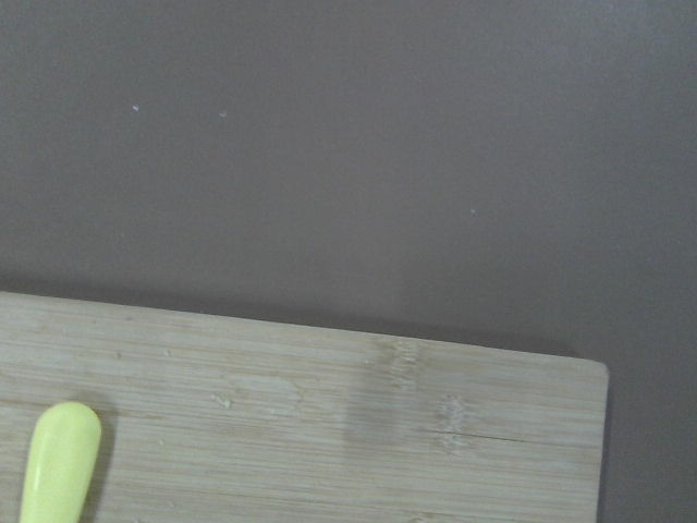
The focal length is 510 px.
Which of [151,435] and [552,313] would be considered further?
[552,313]

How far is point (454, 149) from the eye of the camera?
222 mm

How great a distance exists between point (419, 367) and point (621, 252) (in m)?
0.11

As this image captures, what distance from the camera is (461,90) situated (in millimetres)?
224

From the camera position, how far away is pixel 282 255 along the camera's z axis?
212 millimetres

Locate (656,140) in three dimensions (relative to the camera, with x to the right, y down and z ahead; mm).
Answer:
(141, -57, 232)

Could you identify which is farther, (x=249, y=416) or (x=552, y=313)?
(x=552, y=313)

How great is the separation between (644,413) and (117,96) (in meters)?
0.27

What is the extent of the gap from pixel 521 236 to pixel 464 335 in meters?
0.05

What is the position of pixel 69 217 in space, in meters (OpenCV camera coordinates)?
(-0.114, -0.019, 0.206)

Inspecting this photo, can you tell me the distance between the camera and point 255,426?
0.19 metres

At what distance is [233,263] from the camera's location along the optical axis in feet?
0.69

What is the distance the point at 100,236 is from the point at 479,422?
17.0 cm

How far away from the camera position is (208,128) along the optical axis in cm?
21.3

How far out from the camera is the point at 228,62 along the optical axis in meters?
0.22

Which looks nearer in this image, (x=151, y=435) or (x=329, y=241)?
(x=151, y=435)

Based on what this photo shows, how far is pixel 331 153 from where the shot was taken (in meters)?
0.22

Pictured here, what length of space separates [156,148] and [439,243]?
0.13 meters

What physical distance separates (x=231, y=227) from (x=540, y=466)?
0.16m

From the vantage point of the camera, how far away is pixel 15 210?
204mm

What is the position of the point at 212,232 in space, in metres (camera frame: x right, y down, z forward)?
(-0.056, -0.013, 0.210)
